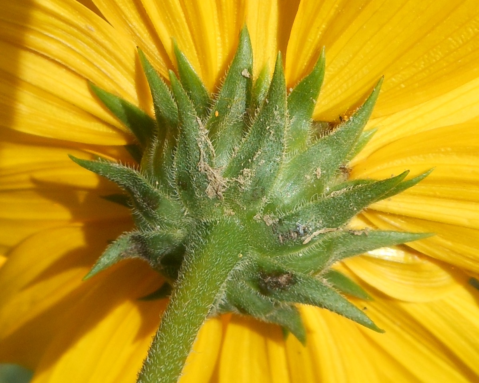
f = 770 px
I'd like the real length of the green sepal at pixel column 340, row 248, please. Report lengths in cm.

1.2 cm.

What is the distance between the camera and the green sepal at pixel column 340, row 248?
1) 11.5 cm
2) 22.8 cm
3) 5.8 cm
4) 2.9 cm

3) 5.8 cm

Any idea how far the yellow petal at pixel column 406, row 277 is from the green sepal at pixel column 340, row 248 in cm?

1.3 cm.

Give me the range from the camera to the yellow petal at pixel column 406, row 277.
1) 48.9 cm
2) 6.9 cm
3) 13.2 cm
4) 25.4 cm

2) 6.9 cm

